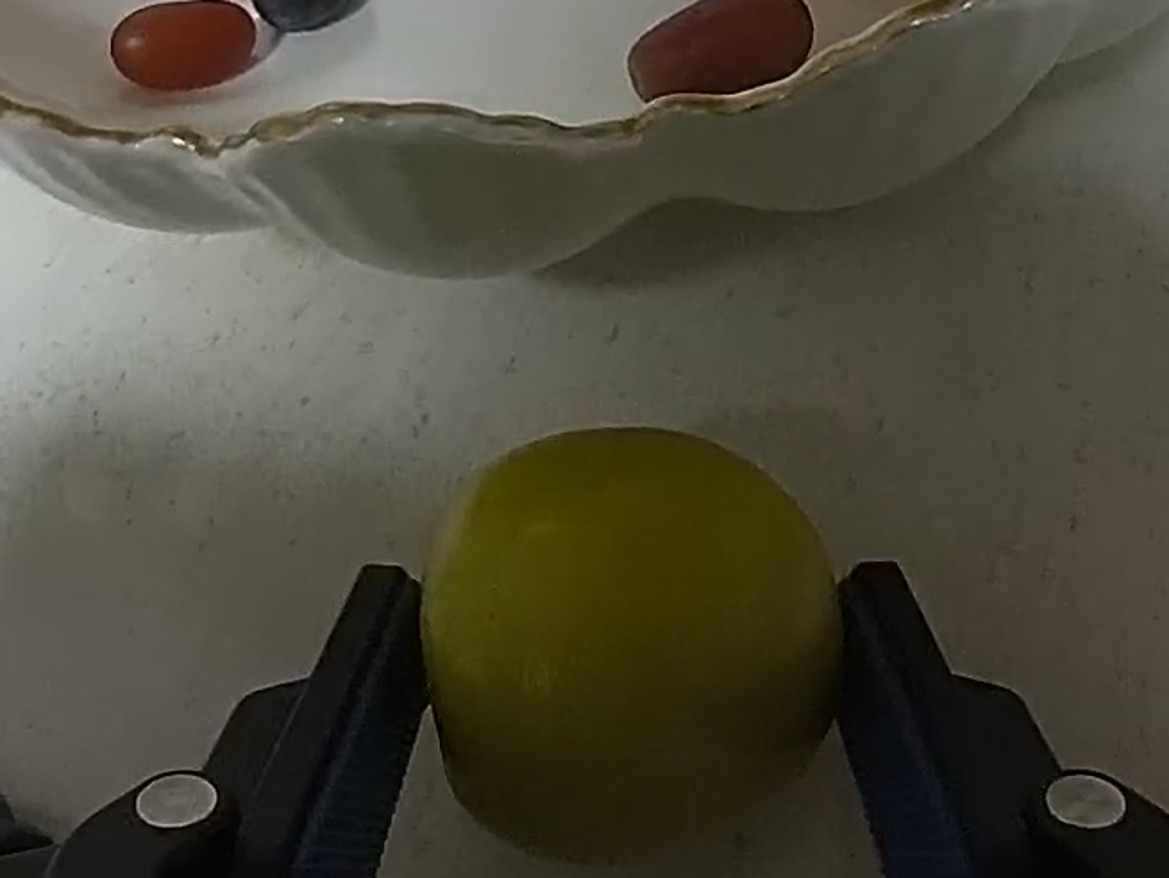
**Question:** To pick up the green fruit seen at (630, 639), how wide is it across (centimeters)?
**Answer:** Looks like 4cm.

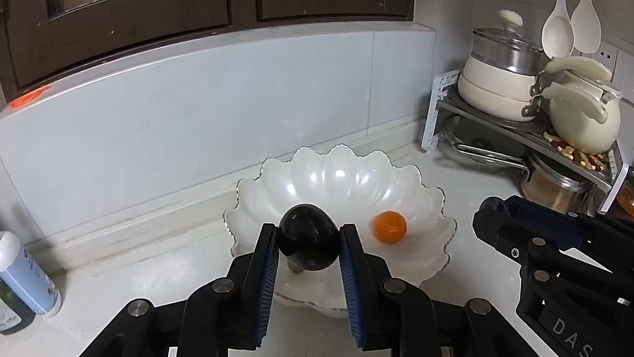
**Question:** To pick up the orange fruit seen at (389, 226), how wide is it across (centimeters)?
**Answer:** Looks like 5cm.

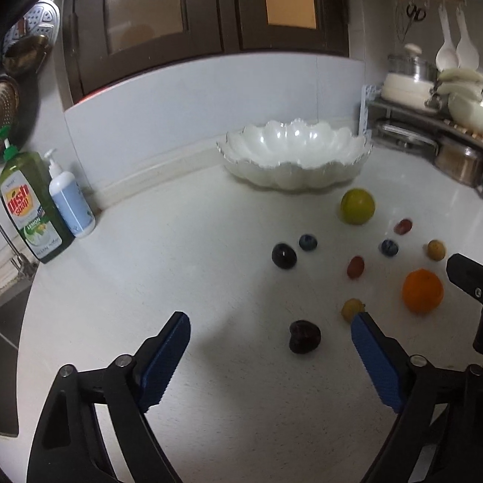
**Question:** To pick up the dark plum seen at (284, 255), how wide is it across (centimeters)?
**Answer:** Looks like 3cm.

